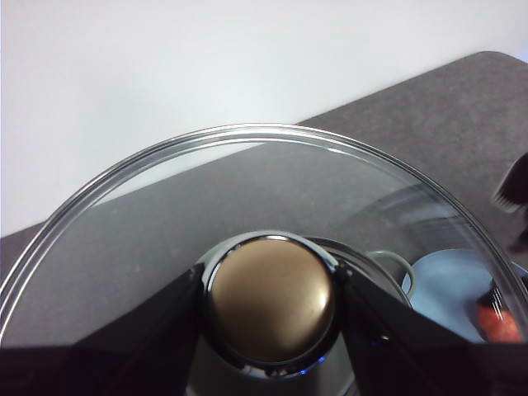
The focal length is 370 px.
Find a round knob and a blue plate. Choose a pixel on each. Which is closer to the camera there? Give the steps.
Round knob: at (272, 292), depth ≈ 10.7 cm
Blue plate: at (454, 278), depth ≈ 55.9 cm
Comparison: 10.7 < 55.9
Closer to the camera: round knob
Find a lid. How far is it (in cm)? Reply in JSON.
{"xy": [138, 226], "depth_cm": 70.1}
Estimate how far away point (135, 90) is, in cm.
63.4
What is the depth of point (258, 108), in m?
0.772
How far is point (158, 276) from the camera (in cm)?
61.9
